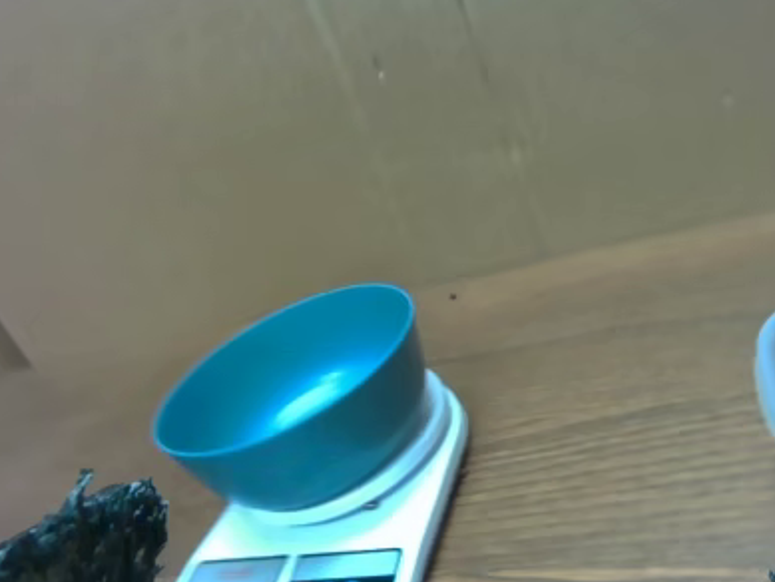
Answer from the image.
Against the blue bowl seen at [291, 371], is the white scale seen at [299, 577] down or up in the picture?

Down.

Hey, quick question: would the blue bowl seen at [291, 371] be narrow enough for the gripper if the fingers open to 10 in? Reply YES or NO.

YES.

